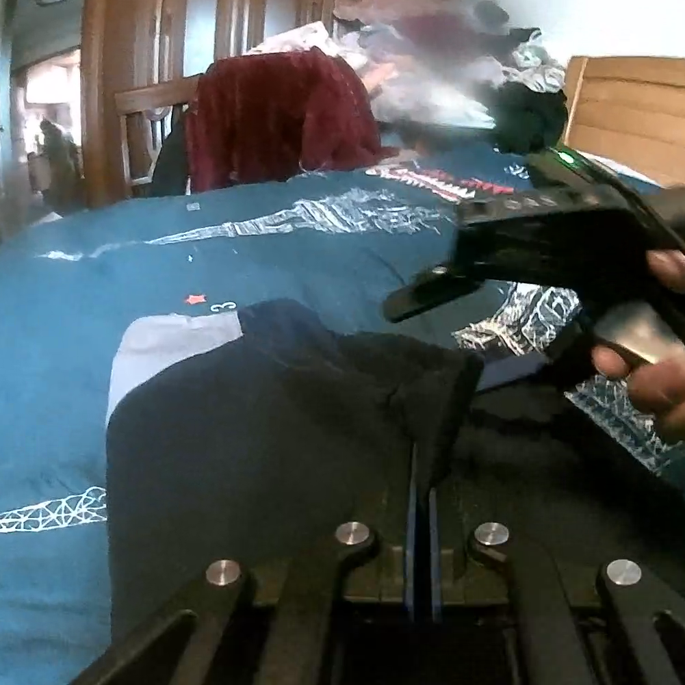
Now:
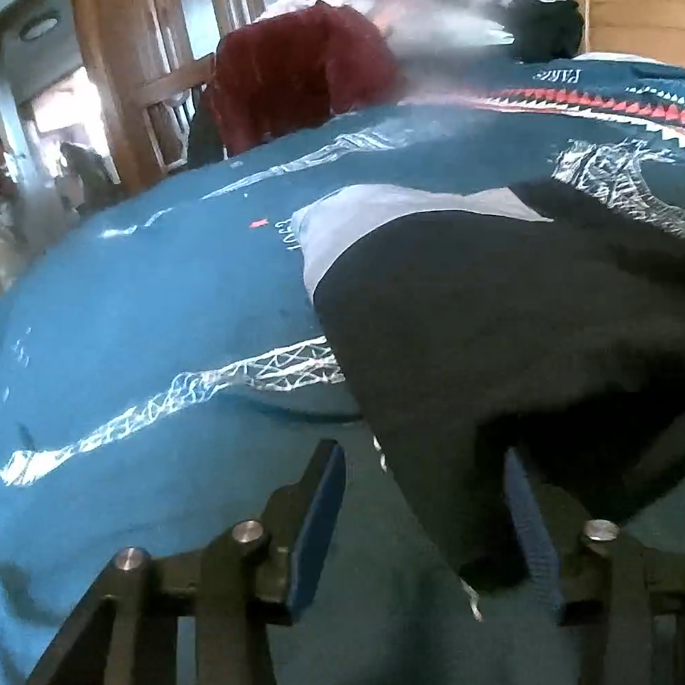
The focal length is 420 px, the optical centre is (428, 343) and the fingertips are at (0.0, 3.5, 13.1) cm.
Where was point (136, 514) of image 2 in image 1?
[48, 623]
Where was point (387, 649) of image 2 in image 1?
out of view
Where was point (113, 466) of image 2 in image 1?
[25, 559]
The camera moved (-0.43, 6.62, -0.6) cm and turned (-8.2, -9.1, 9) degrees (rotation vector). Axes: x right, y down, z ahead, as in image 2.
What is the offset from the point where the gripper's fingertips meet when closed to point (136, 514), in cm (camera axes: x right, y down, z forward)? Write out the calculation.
In image 1: (48, 623)
Lens distortion: too large to triangulate
Depth by eye: about 16.4 cm
Right of the camera: about -15.0 cm
Down from the camera: about 8.8 cm
Offset = (right, down, depth) - fingertips = (-15.0, 8.8, 16.4) - (0.0, 3.5, 13.1) = (-15.0, 5.3, 3.3) cm
Would the fingertips close on that exact spot? no
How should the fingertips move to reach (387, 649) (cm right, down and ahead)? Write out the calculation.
In image 1: out of view, so can't triangulate
Depth by eye: about 11.8 cm
Right of the camera: about -1.4 cm
Down from the camera: about 10.7 cm
Offset = (right, down, depth) - fingertips = (-1.4, 10.7, 11.8) - (0.0, 3.5, 13.1) = (-1.4, 7.2, -1.3) cm
Would the fingertips close on that exact spot? no
